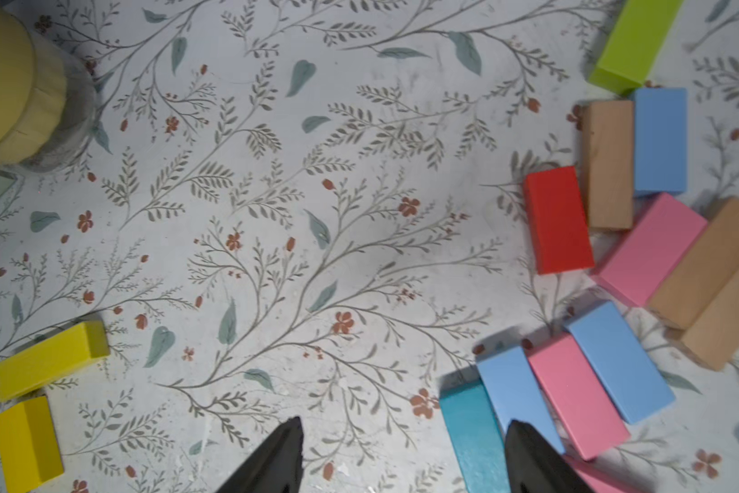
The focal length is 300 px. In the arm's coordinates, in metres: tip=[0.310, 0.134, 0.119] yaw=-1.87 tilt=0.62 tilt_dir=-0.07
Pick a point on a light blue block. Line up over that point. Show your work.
Light blue block: at (639, 392)
Going straight down, the gripper lands at: (436, 371)
Gap right in the picture ≈ 0.116 m
Gap up in the picture ≈ -0.004 m
Picture right, in the arm's axes = (cos(yaw), sin(yaw)) = (cos(-1.87), sin(-1.87)) = (-0.295, -0.956)
Picture up, in the arm's axes = (-sin(yaw), cos(yaw)) = (0.956, -0.295)
Move = gap right × picture right + gap up × picture up = 0.116 × (-0.295, -0.956) + (-0.004) × (0.956, -0.295) = (-0.038, -0.110) m
Target = tip + move = (0.310, 0.134) + (-0.038, -0.110) = (0.272, 0.024) m
Distance to move = √((-0.038)² + (-0.110)²) = 0.116 m
Lined up already (within 0.02 m)? 0.116 ≥ 0.02, so no
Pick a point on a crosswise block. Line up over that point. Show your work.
Crosswise block: at (464, 403)
Going straight down, the gripper lands at: (436, 371)
Gap right in the picture ≈ 0.018 m
Gap up in the picture ≈ -0.015 m
Picture right, in the arm's axes = (cos(yaw), sin(yaw)) = (cos(-1.87), sin(-1.87)) = (-0.295, -0.956)
Picture up, in the arm's axes = (-sin(yaw), cos(yaw)) = (0.956, -0.295)
Move = gap right × picture right + gap up × picture up = 0.018 × (-0.295, -0.956) + (-0.015) × (0.956, -0.295) = (-0.020, -0.013) m
Target = tip + move = (0.310, 0.134) + (-0.020, -0.013) = (0.290, 0.121) m
Distance to move = √((-0.020)² + (-0.013)²) = 0.024 m
Lined up already (within 0.02 m)? 0.024 ≥ 0.02, so no
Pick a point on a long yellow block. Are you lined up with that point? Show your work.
Long yellow block: at (76, 347)
Going straight down, the gripper lands at: (436, 371)
Gap right in the picture ≈ -0.274 m
Gap up in the picture ≈ 0.009 m
Picture right, in the arm's axes = (cos(yaw), sin(yaw)) = (cos(-1.87), sin(-1.87)) = (-0.295, -0.956)
Picture up, in the arm's axes = (-sin(yaw), cos(yaw)) = (0.956, -0.295)
Move = gap right × picture right + gap up × picture up = -0.274 × (-0.295, -0.956) + 0.009 × (0.956, -0.295) = (0.089, 0.259) m
Target = tip + move = (0.310, 0.134) + (0.089, 0.259) = (0.399, 0.393) m
Distance to move = √(0.089² + 0.259²) = 0.274 m
Lined up (within 0.02 m)? 0.274 ≥ 0.02, so no
